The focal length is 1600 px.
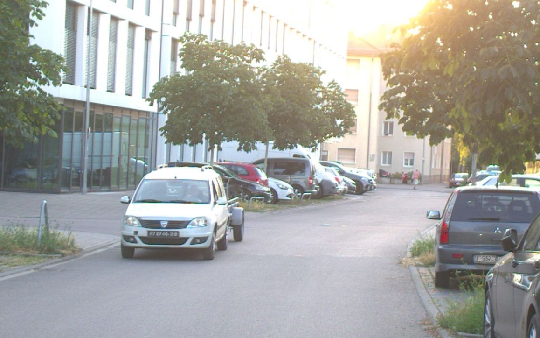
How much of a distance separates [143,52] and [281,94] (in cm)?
1014

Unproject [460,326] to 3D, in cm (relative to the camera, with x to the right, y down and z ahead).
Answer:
(193, 158, 1618)

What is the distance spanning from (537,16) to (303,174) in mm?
51318

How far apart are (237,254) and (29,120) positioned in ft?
16.3

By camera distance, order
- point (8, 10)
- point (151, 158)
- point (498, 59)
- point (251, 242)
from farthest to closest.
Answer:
1. point (151, 158)
2. point (251, 242)
3. point (8, 10)
4. point (498, 59)

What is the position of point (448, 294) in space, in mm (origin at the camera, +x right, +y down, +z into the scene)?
(2424, 1692, 21717)

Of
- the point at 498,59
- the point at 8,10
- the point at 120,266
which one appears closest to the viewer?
the point at 498,59

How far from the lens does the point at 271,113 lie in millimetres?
53757

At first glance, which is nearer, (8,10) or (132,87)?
(8,10)

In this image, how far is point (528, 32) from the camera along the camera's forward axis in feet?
50.8

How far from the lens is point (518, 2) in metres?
17.0

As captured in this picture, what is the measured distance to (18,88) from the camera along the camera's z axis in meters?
29.0

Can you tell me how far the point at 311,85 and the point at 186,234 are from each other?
36246 millimetres

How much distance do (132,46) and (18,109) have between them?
113 ft

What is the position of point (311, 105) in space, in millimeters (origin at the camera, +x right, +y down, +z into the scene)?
(1665, -2512, 63902)

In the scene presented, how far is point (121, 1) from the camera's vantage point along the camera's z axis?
6011 centimetres

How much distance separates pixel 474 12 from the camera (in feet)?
52.0

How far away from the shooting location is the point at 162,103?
6693cm

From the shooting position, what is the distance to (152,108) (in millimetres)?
65296

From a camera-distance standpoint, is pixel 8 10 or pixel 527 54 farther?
pixel 8 10

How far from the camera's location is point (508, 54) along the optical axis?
15.2 meters

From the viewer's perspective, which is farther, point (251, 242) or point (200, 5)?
point (200, 5)

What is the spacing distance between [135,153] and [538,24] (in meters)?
57.5
